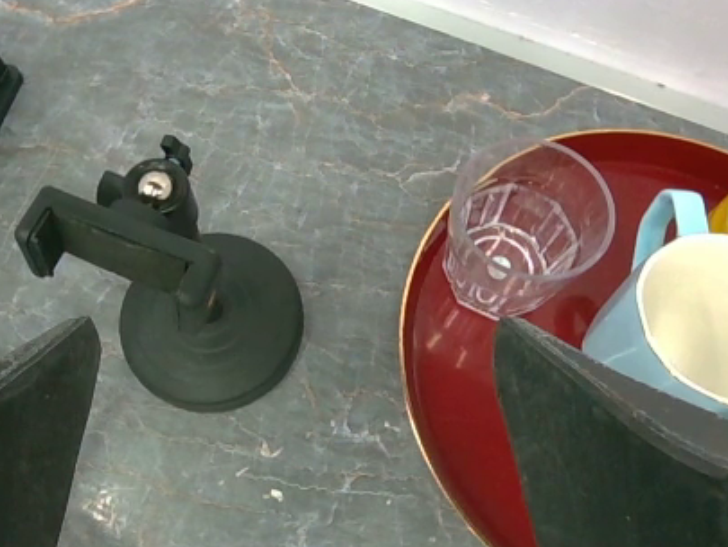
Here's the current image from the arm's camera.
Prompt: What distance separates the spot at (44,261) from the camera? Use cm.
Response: Somewhere near 25.4 cm.

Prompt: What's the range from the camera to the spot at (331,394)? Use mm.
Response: It's roughly 422 mm from the lens.

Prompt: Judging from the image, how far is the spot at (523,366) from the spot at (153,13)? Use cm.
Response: I get 48.6 cm.

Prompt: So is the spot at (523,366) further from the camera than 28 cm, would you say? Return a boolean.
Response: false

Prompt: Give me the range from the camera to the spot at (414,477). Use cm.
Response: 40.7 cm, roughly.

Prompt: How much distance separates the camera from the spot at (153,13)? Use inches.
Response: It's about 20.6 in away.

